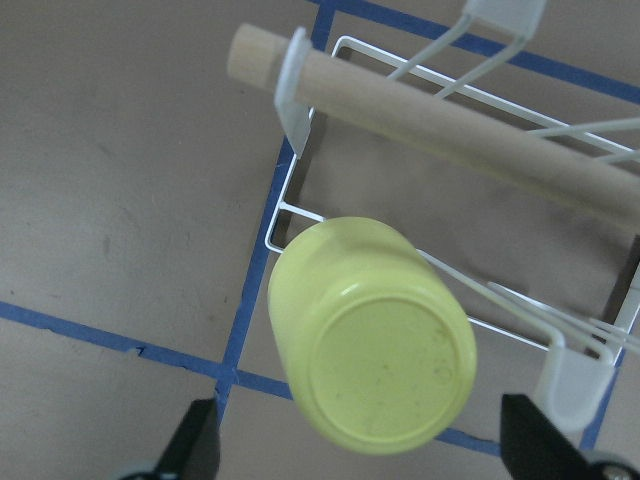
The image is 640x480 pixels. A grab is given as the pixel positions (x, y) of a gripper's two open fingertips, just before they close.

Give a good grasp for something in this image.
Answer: [[260, 365], [472, 279]]

